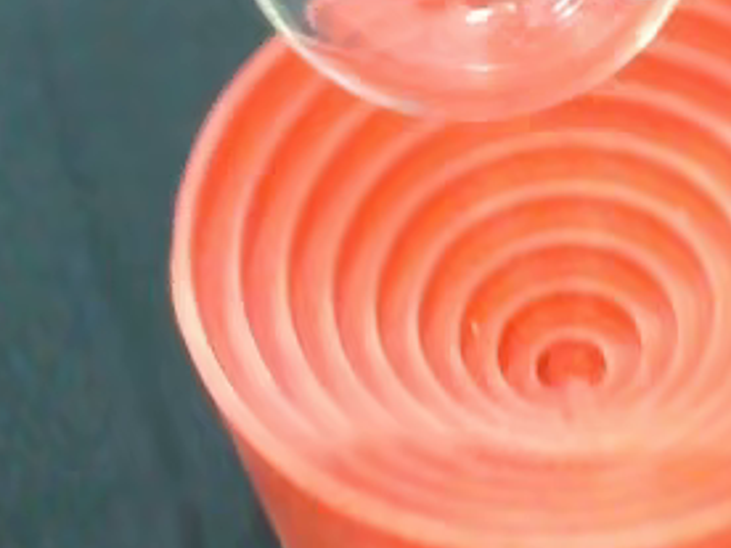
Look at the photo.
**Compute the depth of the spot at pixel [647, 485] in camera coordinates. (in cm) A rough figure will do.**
18

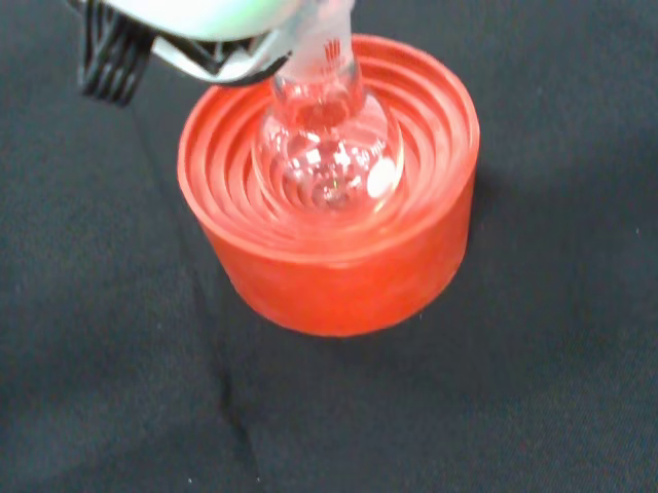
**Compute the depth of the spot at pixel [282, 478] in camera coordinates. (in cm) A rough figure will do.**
19

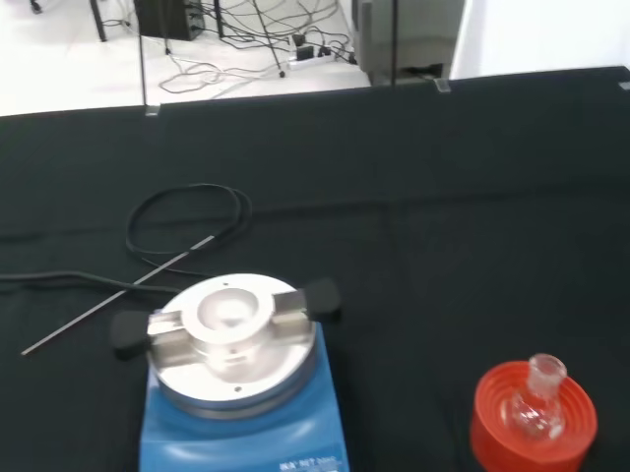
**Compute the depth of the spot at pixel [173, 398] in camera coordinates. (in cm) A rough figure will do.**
49

